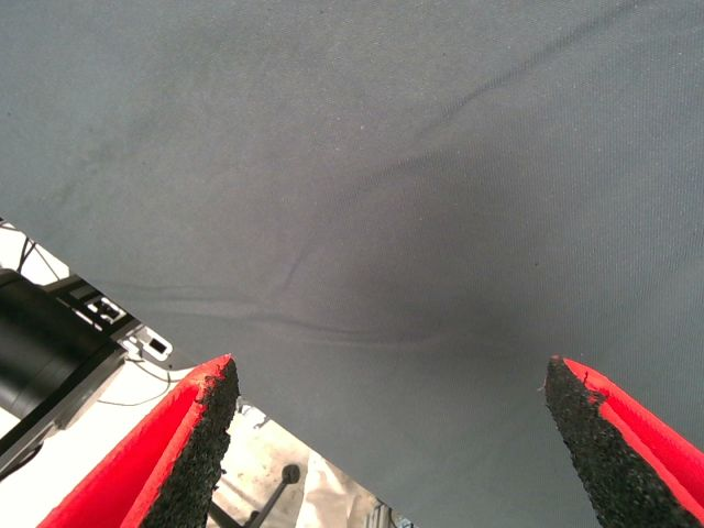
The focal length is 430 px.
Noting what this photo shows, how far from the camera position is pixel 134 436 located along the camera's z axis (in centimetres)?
6.8

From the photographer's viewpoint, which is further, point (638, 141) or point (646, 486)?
point (638, 141)

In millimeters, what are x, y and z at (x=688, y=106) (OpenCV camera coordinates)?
(136, -68, 171)

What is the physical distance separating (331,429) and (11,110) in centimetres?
23.8

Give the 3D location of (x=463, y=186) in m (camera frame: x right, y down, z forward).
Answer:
(0.050, -0.039, 0.194)

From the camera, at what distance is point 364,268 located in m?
0.216

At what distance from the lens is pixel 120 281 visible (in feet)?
0.772

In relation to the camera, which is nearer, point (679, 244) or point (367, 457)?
point (679, 244)

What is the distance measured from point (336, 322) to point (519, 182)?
115 mm

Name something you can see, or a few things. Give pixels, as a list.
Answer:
- small white tag (157, 347)

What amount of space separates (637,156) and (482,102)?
7.1 cm

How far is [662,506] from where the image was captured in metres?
0.063

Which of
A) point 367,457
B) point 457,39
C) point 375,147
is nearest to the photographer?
point 457,39

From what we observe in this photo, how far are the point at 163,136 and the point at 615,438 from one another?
0.209 m

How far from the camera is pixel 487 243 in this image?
0.665 ft

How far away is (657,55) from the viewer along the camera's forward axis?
0.165 m

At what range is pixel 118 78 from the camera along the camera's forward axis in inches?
7.54

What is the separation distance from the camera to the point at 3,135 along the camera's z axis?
20.9 cm
